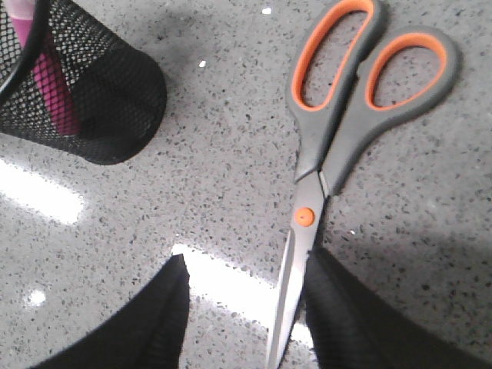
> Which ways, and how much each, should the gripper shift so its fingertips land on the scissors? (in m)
Right by 0.046 m; up by 0.026 m; forward by 0.089 m
